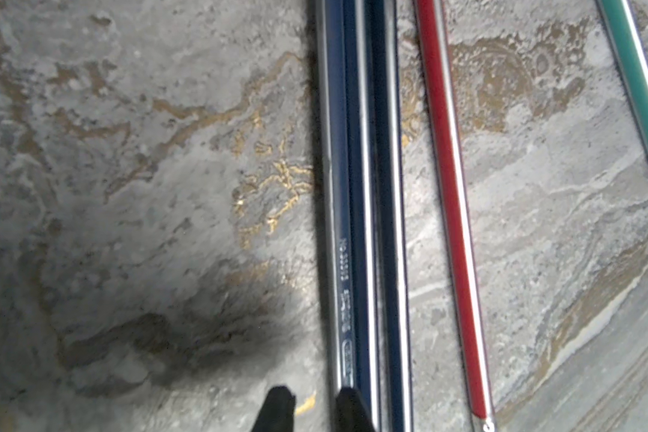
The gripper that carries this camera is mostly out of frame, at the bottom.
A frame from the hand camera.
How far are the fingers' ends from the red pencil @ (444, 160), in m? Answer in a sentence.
Measured at the fingertips, my distance to the red pencil @ (444, 160) is 0.072 m.
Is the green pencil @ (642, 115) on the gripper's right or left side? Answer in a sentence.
To grasp the green pencil @ (642, 115), the jaws have to slide right.
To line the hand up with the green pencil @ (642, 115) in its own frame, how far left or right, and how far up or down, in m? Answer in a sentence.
The sideways and vertical offset from the gripper's axis to the green pencil @ (642, 115) is 0.110 m to the right and 0.047 m up.
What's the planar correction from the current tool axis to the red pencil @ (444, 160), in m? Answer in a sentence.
The sideways and vertical offset from the gripper's axis to the red pencil @ (444, 160) is 0.037 m to the right and 0.042 m up.
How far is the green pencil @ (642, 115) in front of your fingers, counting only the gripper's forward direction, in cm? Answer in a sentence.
Moving straight along its axis, the tool tip reaches the level of the green pencil @ (642, 115) after 6.9 cm.
